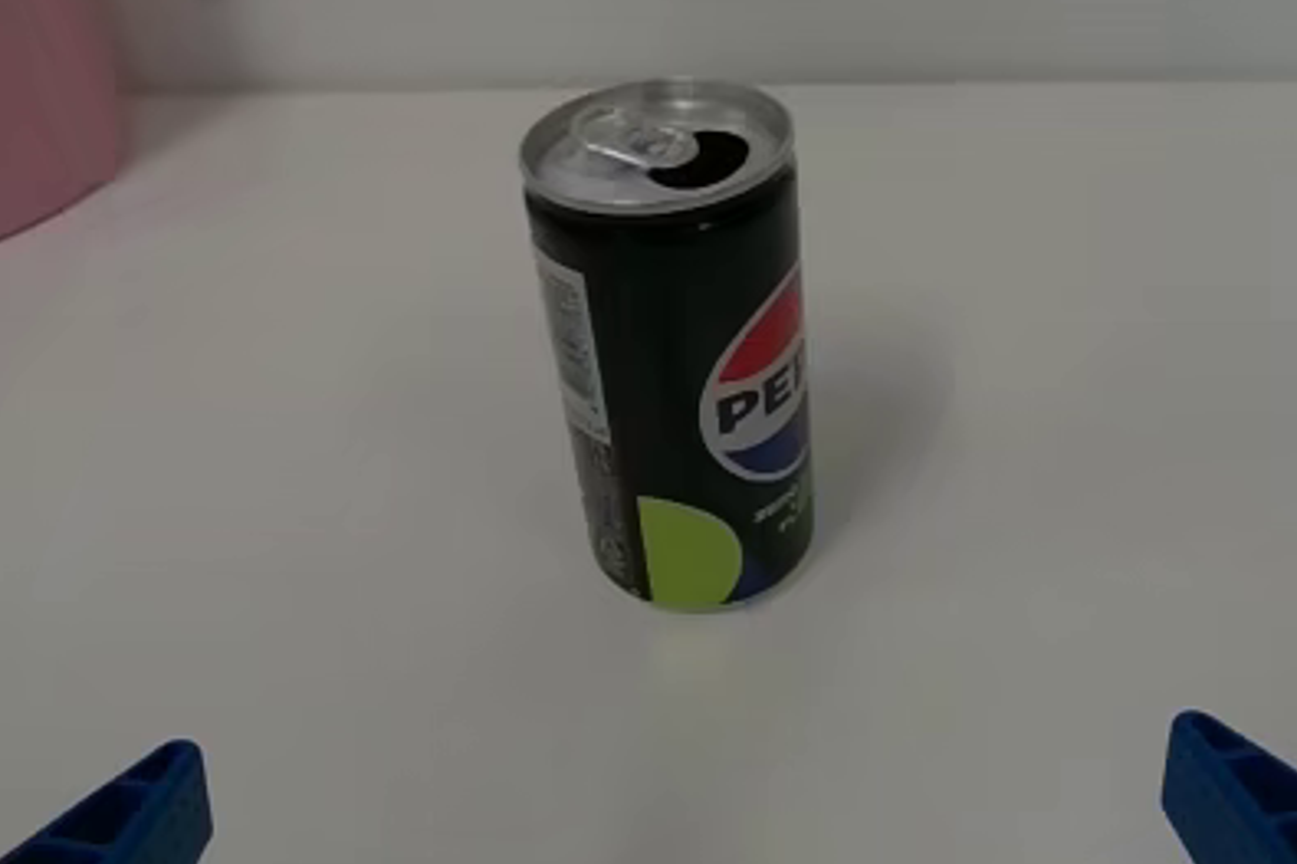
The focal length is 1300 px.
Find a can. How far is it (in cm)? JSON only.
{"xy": [674, 343], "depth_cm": 24.1}
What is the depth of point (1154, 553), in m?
0.287
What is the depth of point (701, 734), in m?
0.259
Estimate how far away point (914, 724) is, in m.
0.256
